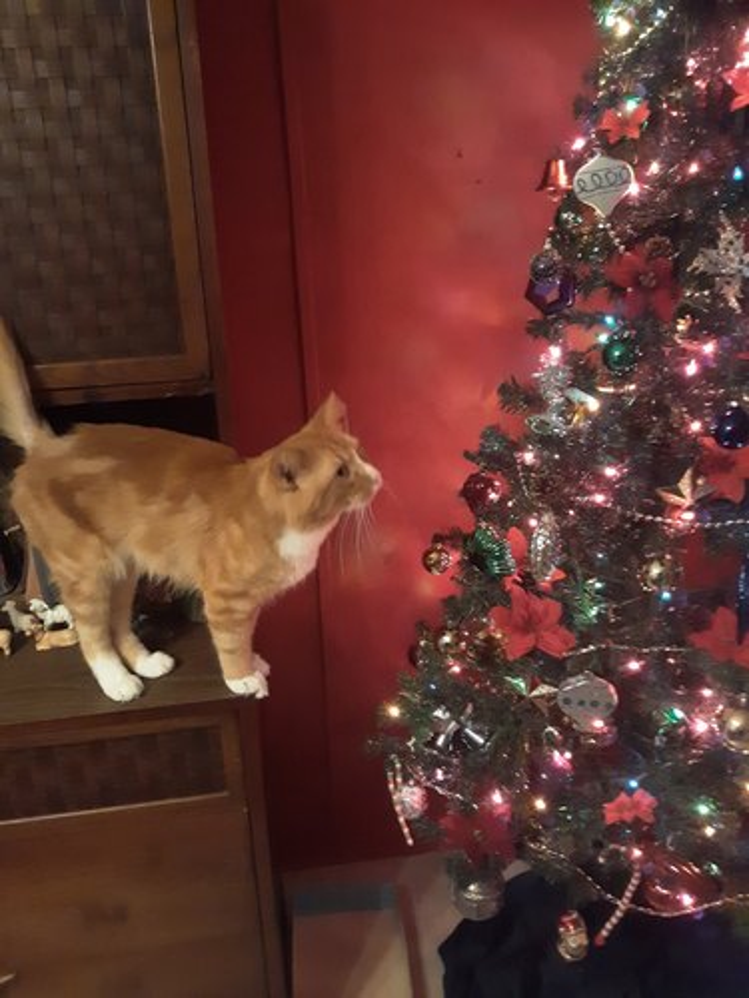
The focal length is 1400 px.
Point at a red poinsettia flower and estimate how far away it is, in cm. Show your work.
Position in the image: (532, 625)
Edges: (494, 607), (570, 649)
Span in the image = sqrt((570 - 494)^2 + (649 - 607)^2) = 87 px
Physical span: about 9.0 cm
Depth = focal length * physical span / span in the image = 1400 * 9.0 / 87 = 144.8 cm
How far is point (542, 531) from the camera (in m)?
1.421
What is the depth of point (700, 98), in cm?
130.1
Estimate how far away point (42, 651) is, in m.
1.431
